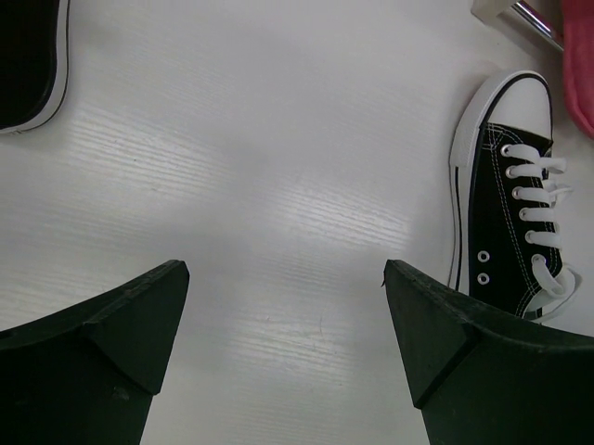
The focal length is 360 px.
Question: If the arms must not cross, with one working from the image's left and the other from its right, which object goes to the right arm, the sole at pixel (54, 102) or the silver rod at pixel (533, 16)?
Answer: the silver rod

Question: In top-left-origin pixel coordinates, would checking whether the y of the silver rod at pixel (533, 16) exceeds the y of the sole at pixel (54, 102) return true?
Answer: no

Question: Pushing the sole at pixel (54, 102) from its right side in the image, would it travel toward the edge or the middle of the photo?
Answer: the edge

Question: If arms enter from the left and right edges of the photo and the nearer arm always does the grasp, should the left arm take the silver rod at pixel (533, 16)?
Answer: no

